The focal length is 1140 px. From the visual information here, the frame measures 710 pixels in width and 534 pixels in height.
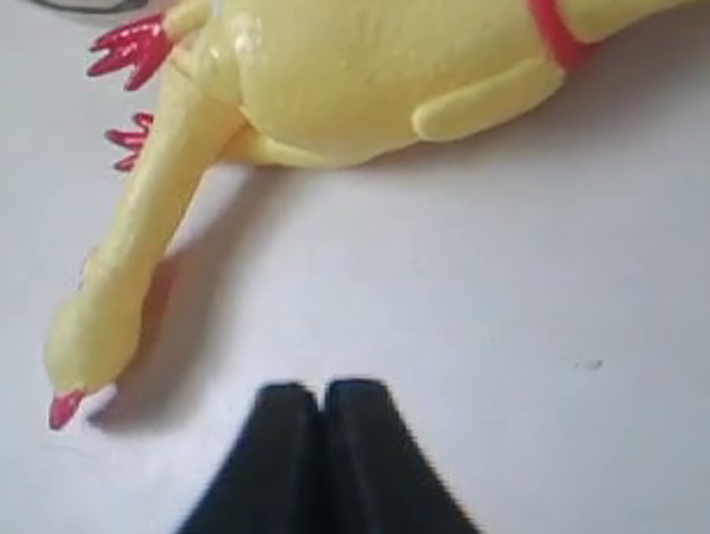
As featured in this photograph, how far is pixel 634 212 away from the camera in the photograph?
363mm

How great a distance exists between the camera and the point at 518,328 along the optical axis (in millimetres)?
378

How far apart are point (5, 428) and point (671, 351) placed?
30.0 cm

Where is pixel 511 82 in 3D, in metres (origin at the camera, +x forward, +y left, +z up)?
(0.356, -0.049, 0.058)

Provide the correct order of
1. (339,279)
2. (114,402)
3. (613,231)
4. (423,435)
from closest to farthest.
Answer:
(613,231) → (423,435) → (339,279) → (114,402)

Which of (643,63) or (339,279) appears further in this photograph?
(339,279)

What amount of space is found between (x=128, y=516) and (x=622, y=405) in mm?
206

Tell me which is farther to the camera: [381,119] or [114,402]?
[114,402]

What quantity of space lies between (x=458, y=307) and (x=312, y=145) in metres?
0.074

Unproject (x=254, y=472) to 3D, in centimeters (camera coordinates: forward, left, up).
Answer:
(9.7, 0.8, -1.7)

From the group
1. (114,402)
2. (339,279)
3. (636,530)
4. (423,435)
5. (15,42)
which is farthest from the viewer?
(15,42)

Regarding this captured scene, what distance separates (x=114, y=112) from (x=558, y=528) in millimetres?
276

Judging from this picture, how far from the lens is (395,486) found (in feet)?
0.309

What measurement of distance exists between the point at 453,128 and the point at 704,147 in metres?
0.077

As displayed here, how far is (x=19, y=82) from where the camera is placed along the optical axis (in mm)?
563

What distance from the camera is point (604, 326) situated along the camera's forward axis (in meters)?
0.361

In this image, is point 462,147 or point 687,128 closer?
point 687,128

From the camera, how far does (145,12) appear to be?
487 millimetres

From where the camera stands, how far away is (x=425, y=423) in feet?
1.278

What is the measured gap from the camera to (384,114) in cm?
36.7

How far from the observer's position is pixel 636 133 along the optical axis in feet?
1.208

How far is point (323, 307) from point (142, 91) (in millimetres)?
151

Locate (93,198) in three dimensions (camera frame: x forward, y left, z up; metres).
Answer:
(0.510, 0.117, 0.031)
